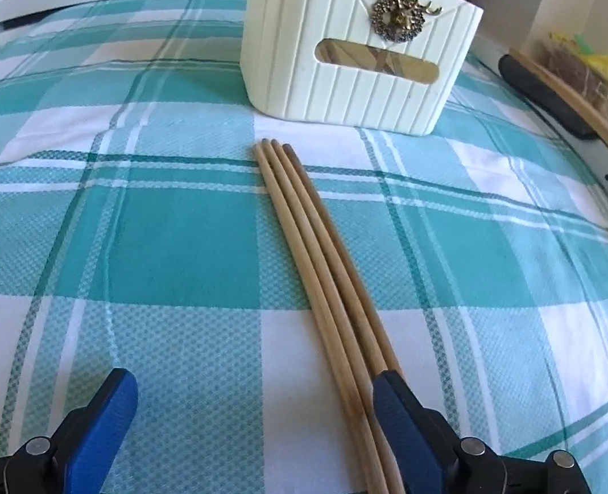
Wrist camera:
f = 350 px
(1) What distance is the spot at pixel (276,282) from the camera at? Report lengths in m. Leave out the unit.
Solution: 0.151
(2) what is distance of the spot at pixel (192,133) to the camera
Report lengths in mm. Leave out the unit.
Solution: 208
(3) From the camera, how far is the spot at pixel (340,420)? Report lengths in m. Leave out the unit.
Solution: 0.117
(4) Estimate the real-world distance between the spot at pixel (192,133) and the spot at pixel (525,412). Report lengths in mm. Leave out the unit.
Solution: 247
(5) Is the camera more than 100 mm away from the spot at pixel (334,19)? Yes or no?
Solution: Yes.
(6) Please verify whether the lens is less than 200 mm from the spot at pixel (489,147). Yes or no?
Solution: No.
